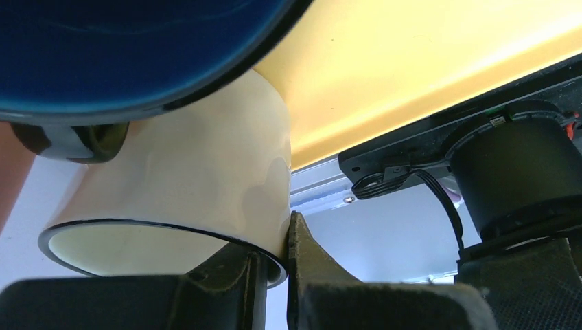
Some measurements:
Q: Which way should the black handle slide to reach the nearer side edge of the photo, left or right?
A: left
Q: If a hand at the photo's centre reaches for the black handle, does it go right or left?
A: left
